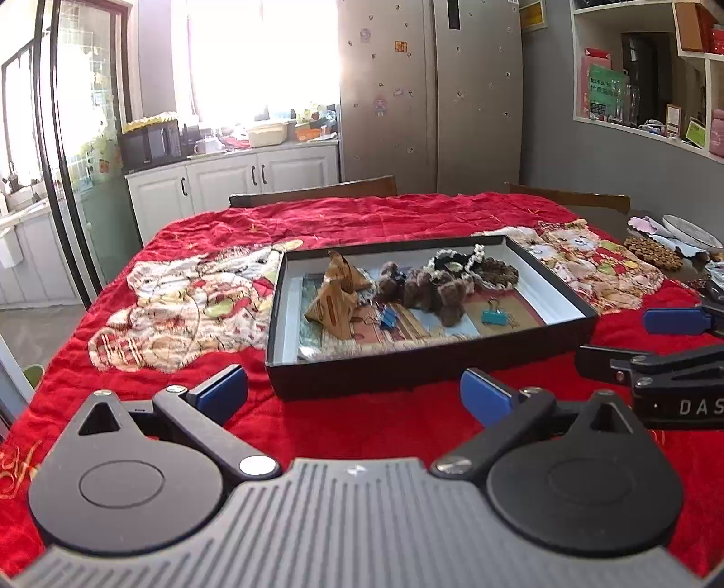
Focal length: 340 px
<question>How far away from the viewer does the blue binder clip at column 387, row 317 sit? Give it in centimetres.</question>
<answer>It's roughly 34.2 cm from the lens.</answer>
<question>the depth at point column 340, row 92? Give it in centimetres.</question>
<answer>131.1 cm from the camera.</answer>
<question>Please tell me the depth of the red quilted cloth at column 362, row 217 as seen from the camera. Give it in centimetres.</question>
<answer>Its depth is about 62.8 cm.</answer>
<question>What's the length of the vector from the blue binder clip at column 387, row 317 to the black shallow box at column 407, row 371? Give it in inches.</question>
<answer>Close to 3.4 in.</answer>
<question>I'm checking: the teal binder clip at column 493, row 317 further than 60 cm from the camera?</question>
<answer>No</answer>
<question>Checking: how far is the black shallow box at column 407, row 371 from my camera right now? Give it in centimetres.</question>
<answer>That's 26.6 cm.</answer>
